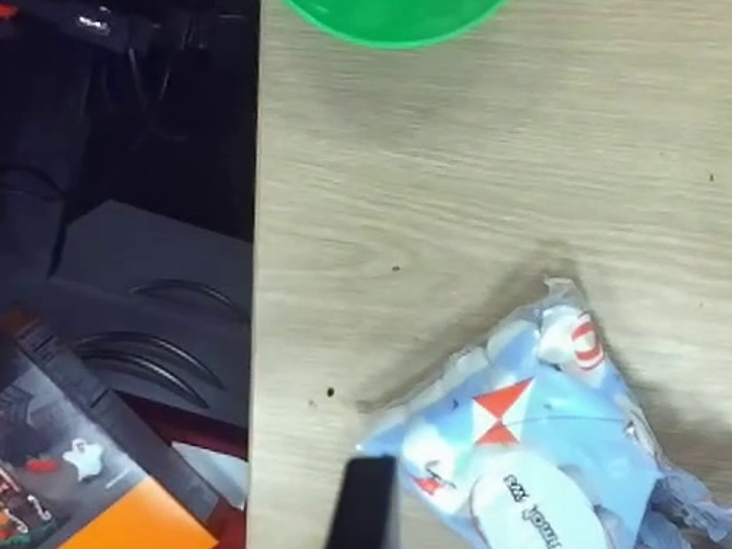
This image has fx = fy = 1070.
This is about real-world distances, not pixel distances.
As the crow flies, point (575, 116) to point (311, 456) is 27.0cm.
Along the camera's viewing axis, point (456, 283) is 64.1cm out.
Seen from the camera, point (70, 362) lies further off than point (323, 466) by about 20.1cm.
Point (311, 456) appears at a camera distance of 68.6cm.
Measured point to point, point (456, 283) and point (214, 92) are 60.0cm apart.
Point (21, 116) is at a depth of 62.1cm.
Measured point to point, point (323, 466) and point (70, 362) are 29.3cm apart.
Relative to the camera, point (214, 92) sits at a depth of 116.8cm.
